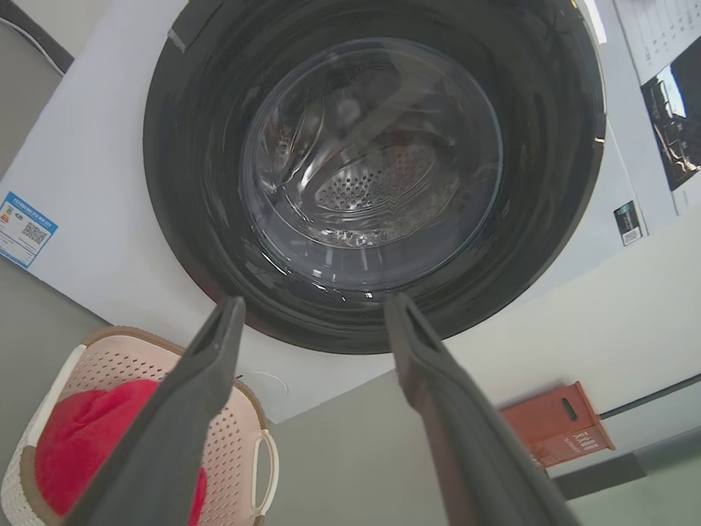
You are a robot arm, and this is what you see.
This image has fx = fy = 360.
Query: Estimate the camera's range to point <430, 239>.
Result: Roughly 49.8 cm from the viewpoint.
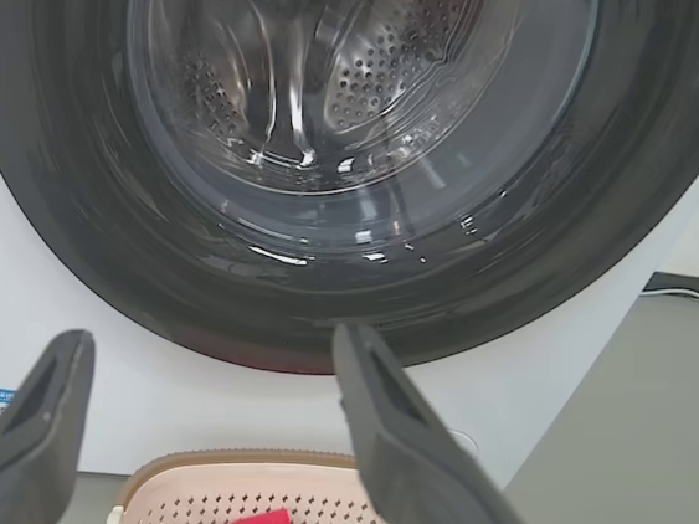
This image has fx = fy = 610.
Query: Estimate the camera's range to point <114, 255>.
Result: Roughly 42.7 cm from the viewpoint.
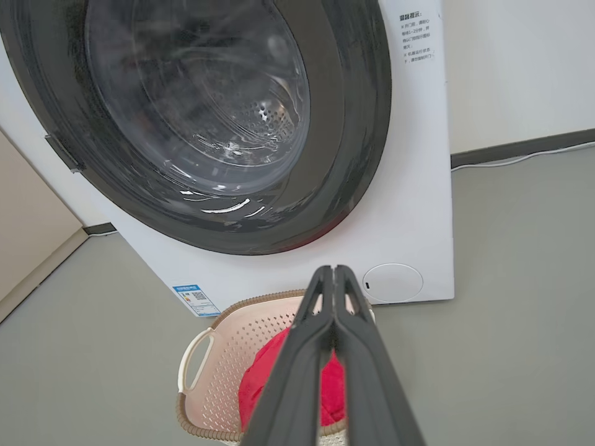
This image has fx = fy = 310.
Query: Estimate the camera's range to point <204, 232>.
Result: Roughly 52.3 cm from the viewpoint.
